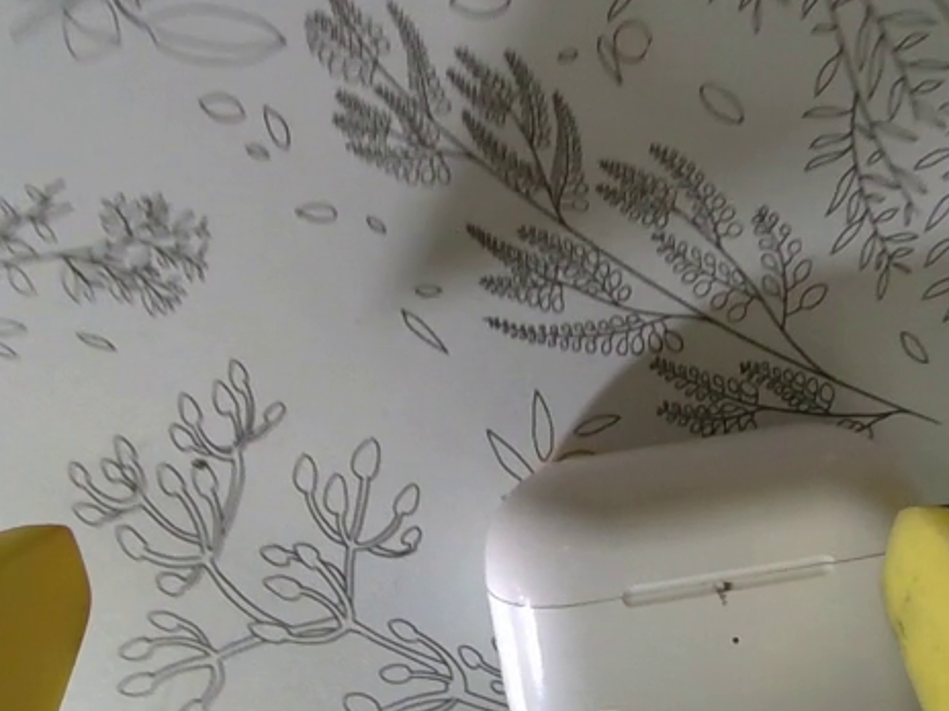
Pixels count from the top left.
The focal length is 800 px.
Q1. How far from the camera would you say the lid is (cm)? A rough figure will do. Tell me briefly.
A1. Depth: 10 cm.

Q2. Please work out how wide the lid is. In cm, please. A rough figure will do. Tell me briefly.
A2. Something like 2 cm.

Q3. i need the depth for the white charging case
In cm, please. A rough figure will do. Tell me briefly.
A3. The depth is 10 cm.

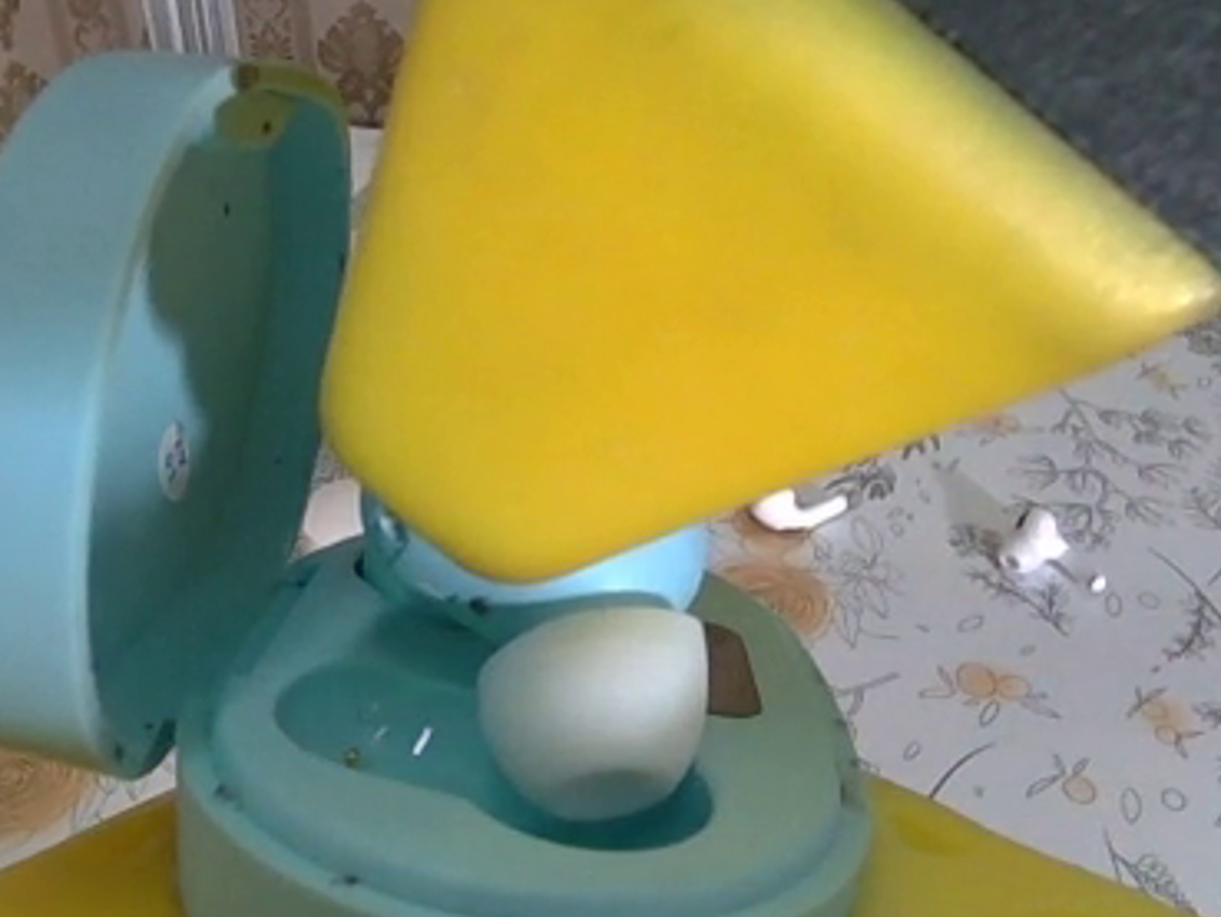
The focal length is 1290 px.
Q4. How far from the camera would you say the earbud at (597,700) is (cm)? A rough figure will do. Tell me briefly.
A4. Depth: 6 cm.

Q5. Please work out how wide the earbud at (597,700) is. In cm, please. A rough figure will do. Tell me briefly.
A5. Something like 1 cm.

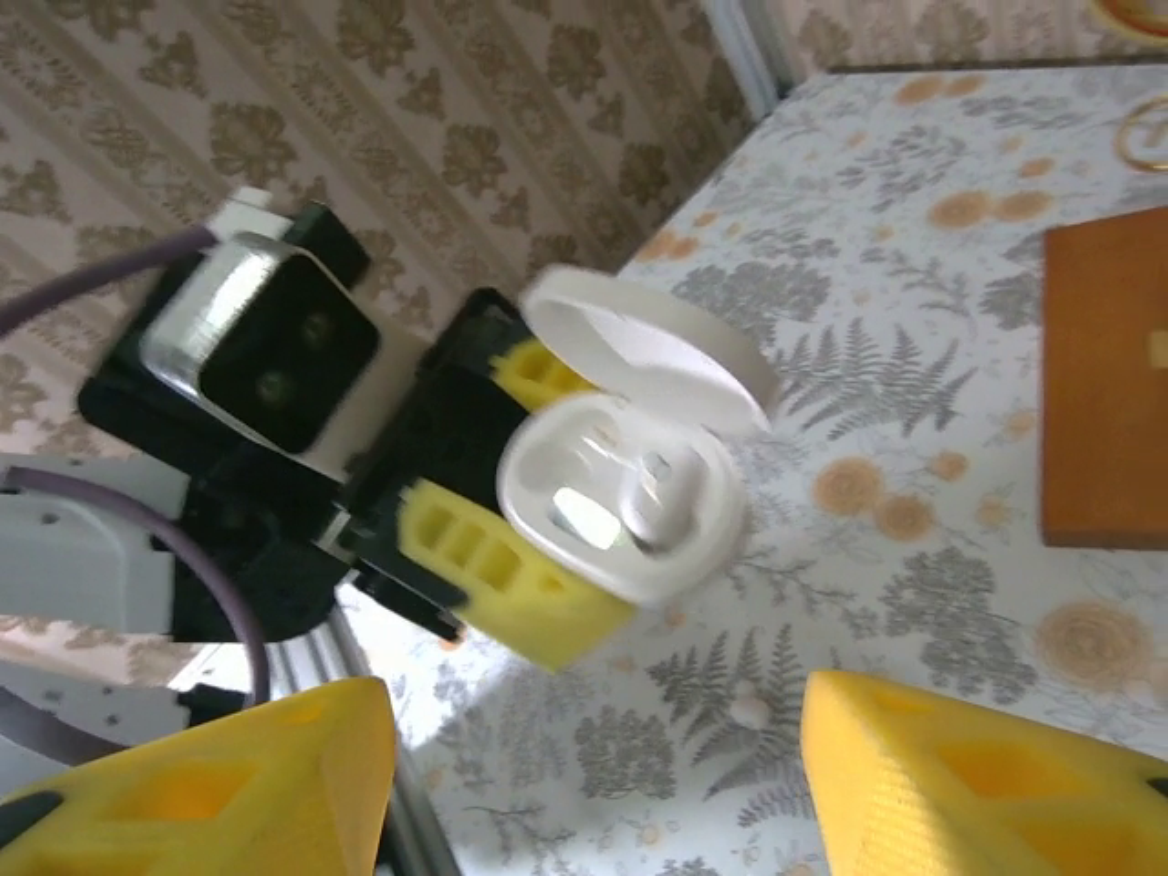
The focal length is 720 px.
Q6. How far from the camera would you say the earbud is (cm)? A rough figure will do. Tell me briefly.
A6. Depth: 15 cm.

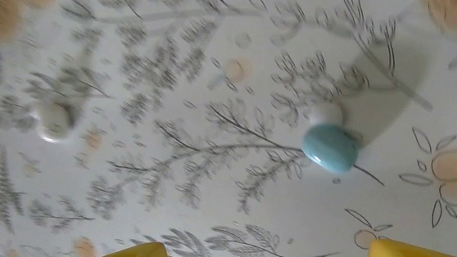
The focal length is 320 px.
Q7. How far from the camera would you say the earbud at (328,144) is (cm)? A rough figure will do. Tell me briefly.
A7. Depth: 12 cm.

